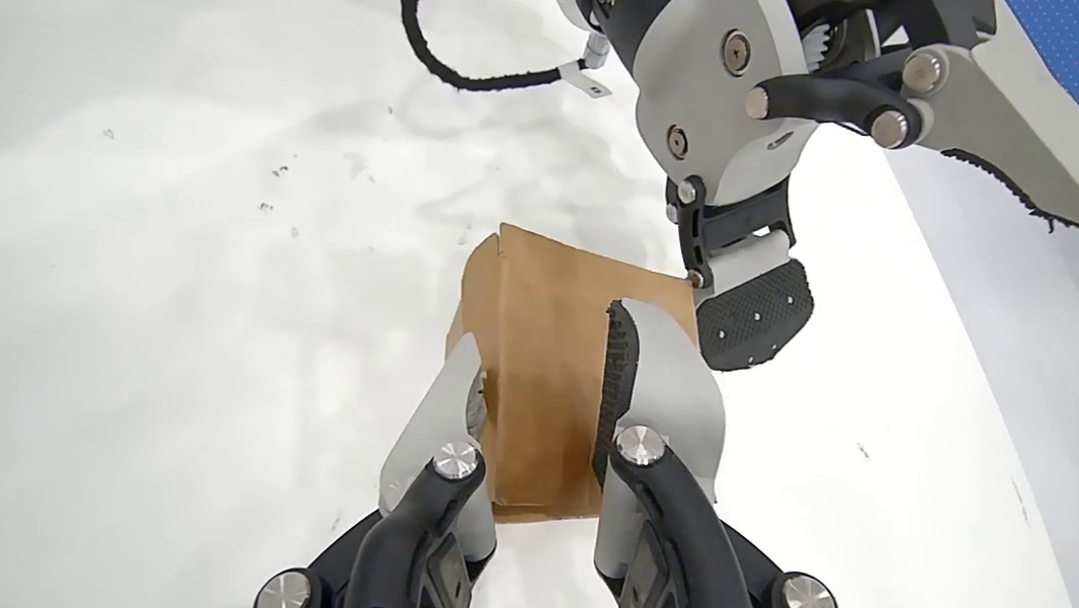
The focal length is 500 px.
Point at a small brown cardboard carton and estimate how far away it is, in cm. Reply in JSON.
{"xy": [533, 297], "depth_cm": 12.9}
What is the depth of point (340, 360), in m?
0.217
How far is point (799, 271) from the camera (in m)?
0.205
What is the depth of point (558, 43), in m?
0.321
